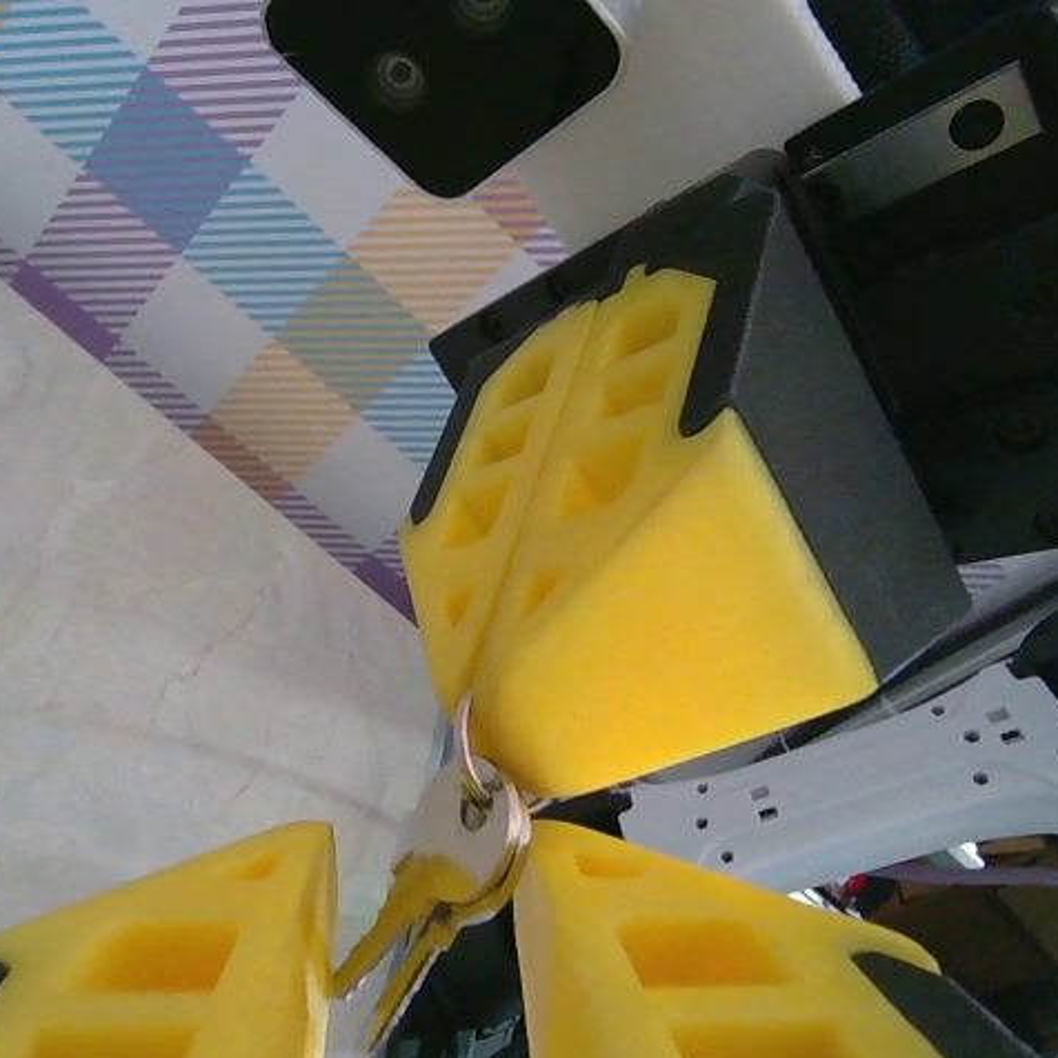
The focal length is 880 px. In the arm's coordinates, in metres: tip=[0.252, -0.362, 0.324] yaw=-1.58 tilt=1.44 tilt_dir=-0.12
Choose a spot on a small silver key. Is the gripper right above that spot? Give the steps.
Small silver key: at (458, 867)
Going straight down, the gripper lands at: (426, 866)
Gap right in the image ~ -0.003 m
Gap up in the image ~ -0.006 m
Image right, in the arm's axes = (cos(yaw), sin(yaw)) = (cos(-1.58), sin(-1.58)) = (-0.009, -1.000)
Image up, in the arm's axes = (-sin(yaw), cos(yaw)) = (1.000, -0.009)
Move = gap right * image right + gap up * image up = -0.003 * (-0.009, -1.000) + (-0.006) * (1.000, -0.009) = (-0.006, 0.003) m
New position = tip + move = (0.252, -0.362) + (-0.006, 0.003) = (0.246, -0.359) m
Length of the move = sqrt((-0.006)**2 + 0.003**2) = 0.007 m
Lined up (within 0.02 m)? 0.007 < 0.02, so yes
